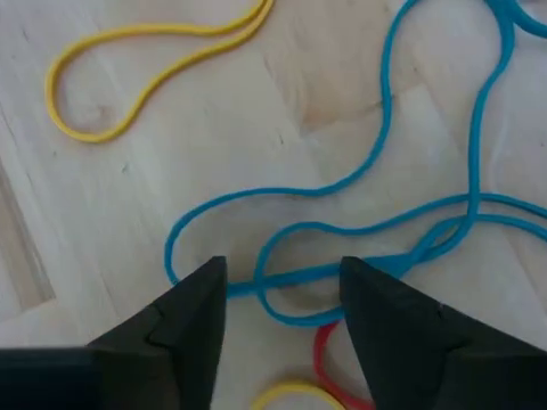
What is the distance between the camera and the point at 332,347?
0.109 meters

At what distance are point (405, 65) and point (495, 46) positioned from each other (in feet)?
0.102

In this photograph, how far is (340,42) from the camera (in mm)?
121

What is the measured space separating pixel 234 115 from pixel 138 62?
0.035 m

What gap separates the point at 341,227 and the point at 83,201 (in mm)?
79

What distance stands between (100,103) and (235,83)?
43mm

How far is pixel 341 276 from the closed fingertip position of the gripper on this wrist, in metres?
0.016

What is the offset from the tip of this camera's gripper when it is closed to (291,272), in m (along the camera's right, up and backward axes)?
(0.002, 0.000, -0.001)

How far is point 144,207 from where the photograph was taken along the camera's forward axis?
0.361 ft

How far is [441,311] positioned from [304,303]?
0.045m

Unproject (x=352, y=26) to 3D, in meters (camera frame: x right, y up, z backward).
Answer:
(0.026, 0.058, -0.122)

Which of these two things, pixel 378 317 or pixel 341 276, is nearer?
pixel 378 317

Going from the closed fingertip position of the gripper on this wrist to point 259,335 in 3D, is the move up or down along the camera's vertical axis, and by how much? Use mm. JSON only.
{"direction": "down", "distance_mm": 18}

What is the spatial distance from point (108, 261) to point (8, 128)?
0.174 feet

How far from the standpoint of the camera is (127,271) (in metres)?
0.107

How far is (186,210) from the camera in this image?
0.111m

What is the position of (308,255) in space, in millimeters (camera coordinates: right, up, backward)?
(10, -15, -112)

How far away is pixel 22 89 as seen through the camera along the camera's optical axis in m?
0.112

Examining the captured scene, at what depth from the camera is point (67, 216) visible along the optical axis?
0.354 ft

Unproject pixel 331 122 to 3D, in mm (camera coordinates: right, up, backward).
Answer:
(18, 26, -118)

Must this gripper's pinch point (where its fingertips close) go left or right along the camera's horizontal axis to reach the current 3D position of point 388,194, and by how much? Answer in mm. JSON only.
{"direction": "right", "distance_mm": 32}

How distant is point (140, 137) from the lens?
11.3 cm

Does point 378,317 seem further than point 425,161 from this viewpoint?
No

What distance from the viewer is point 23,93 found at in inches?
4.39

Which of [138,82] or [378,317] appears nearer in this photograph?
[378,317]
